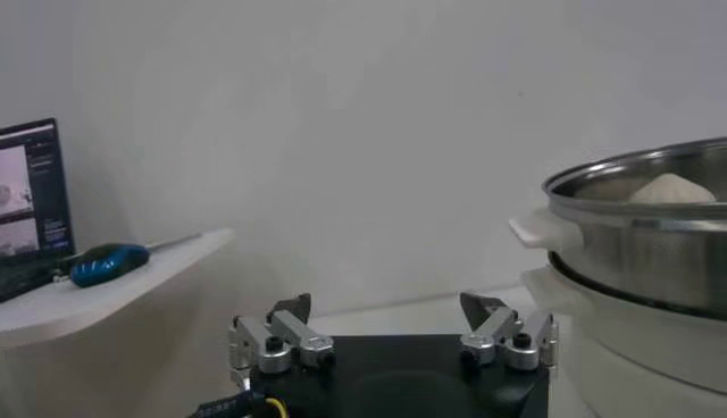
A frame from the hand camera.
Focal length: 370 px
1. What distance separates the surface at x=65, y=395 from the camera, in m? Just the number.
0.83
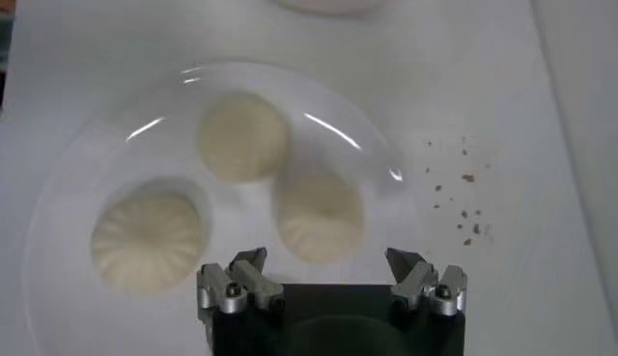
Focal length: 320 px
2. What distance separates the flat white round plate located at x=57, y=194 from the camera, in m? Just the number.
0.25
